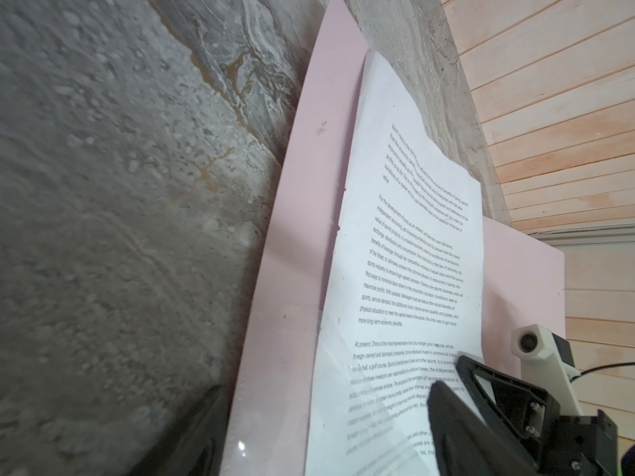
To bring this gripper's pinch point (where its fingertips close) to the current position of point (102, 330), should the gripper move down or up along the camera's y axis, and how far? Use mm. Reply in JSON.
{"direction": "up", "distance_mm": 29}

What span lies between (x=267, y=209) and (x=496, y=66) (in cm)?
50.1

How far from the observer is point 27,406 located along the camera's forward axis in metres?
0.065

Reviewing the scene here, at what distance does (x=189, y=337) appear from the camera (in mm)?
92

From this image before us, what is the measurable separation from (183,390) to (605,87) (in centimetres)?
66.3

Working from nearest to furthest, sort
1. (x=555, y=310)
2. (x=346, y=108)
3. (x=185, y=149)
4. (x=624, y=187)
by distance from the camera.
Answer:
1. (x=185, y=149)
2. (x=346, y=108)
3. (x=555, y=310)
4. (x=624, y=187)

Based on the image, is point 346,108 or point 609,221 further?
point 609,221

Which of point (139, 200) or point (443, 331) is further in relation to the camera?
point (443, 331)

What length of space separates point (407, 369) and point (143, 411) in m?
0.157

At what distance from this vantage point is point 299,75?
0.466ft

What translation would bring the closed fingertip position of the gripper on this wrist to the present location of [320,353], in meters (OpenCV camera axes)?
(-0.001, -0.002, 0.034)

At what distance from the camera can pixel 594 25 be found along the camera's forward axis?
35.6cm

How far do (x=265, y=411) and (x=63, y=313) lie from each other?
0.075 metres

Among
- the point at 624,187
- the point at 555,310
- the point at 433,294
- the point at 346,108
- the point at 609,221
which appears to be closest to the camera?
the point at 346,108

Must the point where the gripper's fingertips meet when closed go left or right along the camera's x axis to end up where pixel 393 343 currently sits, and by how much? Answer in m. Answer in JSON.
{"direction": "right", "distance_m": 0.047}

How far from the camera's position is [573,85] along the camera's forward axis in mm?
424

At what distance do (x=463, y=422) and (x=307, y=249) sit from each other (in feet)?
0.274

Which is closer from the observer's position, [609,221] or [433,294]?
[433,294]

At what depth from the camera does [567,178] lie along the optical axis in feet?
1.922

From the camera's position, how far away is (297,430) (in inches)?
4.54

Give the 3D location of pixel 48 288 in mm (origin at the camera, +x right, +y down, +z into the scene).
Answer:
(-68, 12, 70)

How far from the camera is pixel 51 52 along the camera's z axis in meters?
0.074

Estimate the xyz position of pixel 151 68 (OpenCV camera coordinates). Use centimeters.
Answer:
(-5.5, -5.2, 9.1)

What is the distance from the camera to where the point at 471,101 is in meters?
0.428

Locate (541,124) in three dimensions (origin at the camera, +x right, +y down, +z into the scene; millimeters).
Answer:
(423, -200, 492)

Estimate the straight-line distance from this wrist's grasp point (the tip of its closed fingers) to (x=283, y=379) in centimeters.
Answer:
2.7

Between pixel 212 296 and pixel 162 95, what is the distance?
0.067m
